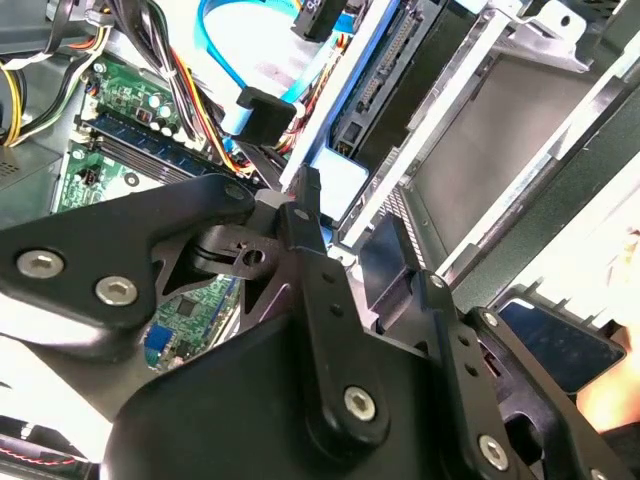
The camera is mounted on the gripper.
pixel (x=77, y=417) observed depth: 6.1 centimeters
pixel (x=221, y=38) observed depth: 28.0 centimeters
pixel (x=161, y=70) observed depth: 22.5 centimeters
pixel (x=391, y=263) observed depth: 13.4 centimeters
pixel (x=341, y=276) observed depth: 9.3 centimeters
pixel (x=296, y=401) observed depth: 6.6 centimeters
